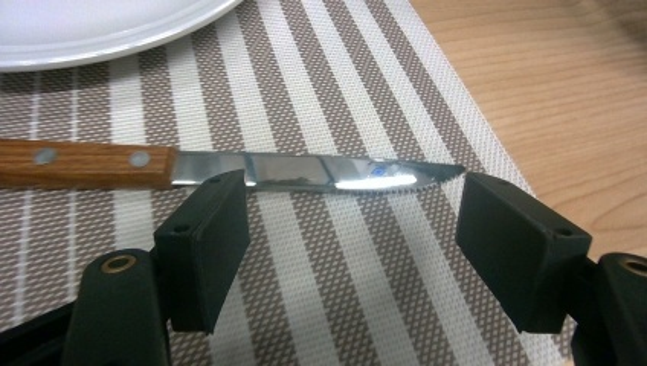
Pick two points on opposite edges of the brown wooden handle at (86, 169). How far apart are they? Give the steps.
Actual size ≈ 1.5 cm
Edges: (86, 188), (88, 144)
Size in the image = √((88 − 86)² + (188 − 144)²) = 44 px
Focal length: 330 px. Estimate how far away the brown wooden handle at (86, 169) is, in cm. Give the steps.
Depth = focal length × actual size / size in the image = 330 × 1.5 / 44 = 11.2 cm
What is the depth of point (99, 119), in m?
0.122
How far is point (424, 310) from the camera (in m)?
0.105
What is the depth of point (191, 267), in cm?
6.4
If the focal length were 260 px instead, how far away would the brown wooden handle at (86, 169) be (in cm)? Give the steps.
Depth = focal length × actual size / size in the image = 260 × 1.5 / 44 = 8.9 cm
